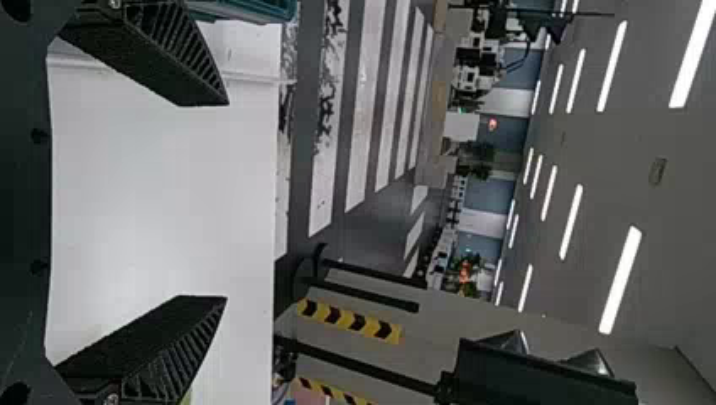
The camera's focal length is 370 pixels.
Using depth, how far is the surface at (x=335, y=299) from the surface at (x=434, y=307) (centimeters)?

80.6 centimeters

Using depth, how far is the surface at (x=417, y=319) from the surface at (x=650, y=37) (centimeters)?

427.2 centimeters

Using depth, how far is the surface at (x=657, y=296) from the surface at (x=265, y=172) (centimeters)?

359.4 centimeters

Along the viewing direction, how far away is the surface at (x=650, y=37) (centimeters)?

417.7 centimeters

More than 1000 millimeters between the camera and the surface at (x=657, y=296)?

yes

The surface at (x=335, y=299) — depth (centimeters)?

281.4 centimeters

